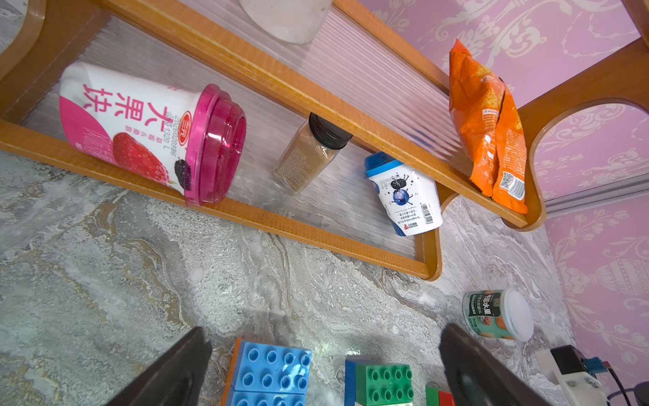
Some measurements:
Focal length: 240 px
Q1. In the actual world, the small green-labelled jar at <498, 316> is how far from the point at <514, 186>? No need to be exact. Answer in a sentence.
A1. The point at <514, 186> lies at a distance from the small green-labelled jar at <498, 316> of about 208 mm.

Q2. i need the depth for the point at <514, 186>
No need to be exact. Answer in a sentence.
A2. From where the picture was taken, the point at <514, 186> is about 258 mm away.

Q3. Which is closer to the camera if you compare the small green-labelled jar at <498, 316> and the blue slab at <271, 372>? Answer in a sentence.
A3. Between the small green-labelled jar at <498, 316> and the blue slab at <271, 372>, the one closer to the camera is the blue slab.

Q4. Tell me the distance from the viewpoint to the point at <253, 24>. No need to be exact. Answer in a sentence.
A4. The z-distance from the camera to the point at <253, 24> is 159 mm.

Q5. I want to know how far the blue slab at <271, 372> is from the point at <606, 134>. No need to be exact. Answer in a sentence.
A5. The distance from the blue slab at <271, 372> to the point at <606, 134> is 766 mm.

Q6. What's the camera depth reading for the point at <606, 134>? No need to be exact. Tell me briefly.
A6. The point at <606, 134> is at a depth of 509 mm.

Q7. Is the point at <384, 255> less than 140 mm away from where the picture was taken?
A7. No.

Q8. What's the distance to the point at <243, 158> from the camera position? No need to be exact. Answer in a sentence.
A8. The image puts the point at <243, 158> at a depth of 292 mm.

